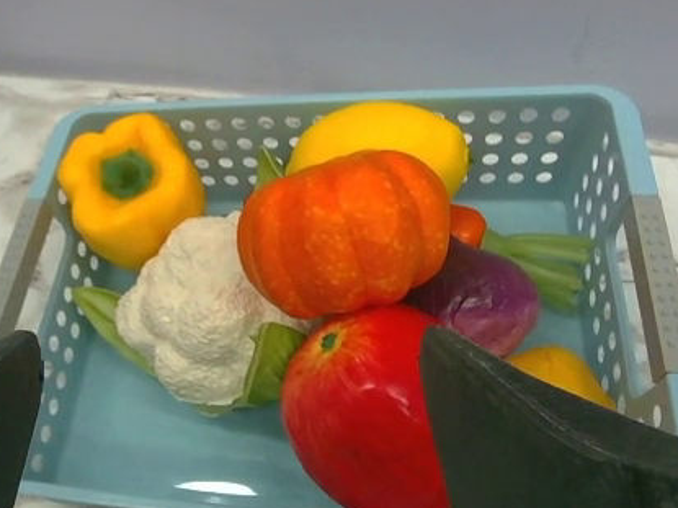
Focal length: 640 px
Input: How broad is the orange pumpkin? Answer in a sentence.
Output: The width of the orange pumpkin is 5.3 cm.
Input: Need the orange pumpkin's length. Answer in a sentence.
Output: Taking its longest dimension, the orange pumpkin measures about 8.0 cm.
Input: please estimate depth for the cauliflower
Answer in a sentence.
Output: The distance from the camera to the cauliflower is 27.9 cm.
